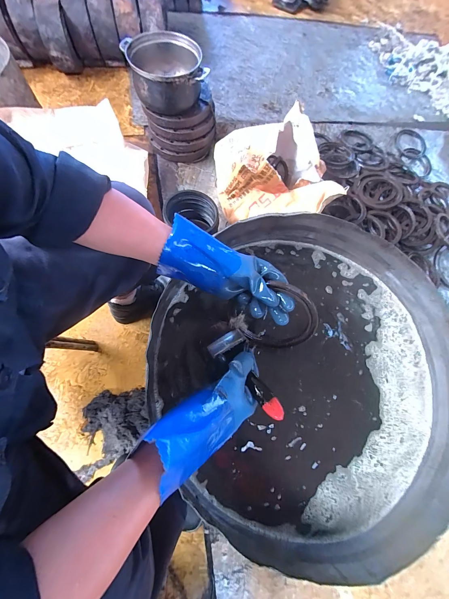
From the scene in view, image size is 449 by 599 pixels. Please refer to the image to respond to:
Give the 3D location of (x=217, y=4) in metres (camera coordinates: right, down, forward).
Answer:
(-0.034, -1.484, 1.250)

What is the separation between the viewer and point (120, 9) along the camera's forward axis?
915 millimetres

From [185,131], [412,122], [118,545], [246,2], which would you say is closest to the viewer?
[118,545]

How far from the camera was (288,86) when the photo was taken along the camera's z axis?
107.7cm

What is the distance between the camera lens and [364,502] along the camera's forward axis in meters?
0.426

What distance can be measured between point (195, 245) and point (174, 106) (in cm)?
66.1

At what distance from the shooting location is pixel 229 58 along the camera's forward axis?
113.7 cm

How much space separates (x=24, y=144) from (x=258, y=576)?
3.208ft

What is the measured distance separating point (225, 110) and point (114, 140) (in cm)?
48.8

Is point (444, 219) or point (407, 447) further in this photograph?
point (444, 219)

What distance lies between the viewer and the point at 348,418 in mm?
466

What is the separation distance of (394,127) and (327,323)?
98.9cm

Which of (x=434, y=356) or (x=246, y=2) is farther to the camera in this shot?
(x=246, y=2)

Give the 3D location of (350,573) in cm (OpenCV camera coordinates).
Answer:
(17.6, 38.4, 34.8)

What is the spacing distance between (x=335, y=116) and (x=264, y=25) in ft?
1.898

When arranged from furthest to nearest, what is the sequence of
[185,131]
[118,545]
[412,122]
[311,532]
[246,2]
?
[246,2] > [412,122] > [185,131] > [311,532] > [118,545]

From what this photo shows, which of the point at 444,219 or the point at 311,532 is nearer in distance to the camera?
the point at 311,532

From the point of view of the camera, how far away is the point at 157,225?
346 millimetres

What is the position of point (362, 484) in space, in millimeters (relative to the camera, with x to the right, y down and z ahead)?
(241, 323, 435)

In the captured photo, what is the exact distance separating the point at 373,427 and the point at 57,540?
497mm

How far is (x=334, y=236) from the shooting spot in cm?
50.6

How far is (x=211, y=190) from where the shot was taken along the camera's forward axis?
0.908 metres

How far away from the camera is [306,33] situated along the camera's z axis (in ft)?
3.803
